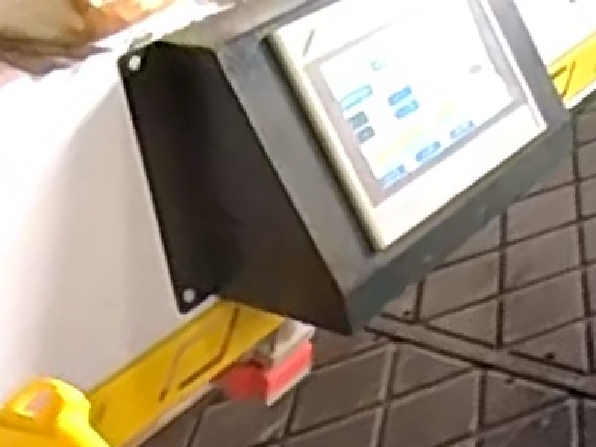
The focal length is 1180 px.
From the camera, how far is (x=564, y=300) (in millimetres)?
1260

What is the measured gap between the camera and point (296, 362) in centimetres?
103.7

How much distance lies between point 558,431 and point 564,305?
24.6cm

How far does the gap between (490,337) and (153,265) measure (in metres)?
0.526

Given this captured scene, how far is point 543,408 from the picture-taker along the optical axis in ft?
3.499

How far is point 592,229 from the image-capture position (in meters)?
1.355

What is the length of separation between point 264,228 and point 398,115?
11.6cm

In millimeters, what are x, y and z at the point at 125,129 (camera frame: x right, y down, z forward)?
(-102, -57, 726)

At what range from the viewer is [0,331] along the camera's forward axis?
68.4 cm

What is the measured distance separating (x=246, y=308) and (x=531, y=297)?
553 millimetres

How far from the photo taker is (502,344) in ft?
3.852

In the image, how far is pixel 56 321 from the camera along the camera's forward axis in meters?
0.722

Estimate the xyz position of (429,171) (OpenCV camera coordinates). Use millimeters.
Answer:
(87, -34, 770)

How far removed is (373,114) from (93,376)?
239 millimetres

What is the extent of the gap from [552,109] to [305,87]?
0.225 metres

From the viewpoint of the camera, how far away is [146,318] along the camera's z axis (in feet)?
2.531

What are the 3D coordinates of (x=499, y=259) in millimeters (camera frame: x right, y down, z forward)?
(229, 41, 1323)

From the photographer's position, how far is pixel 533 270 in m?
1.297
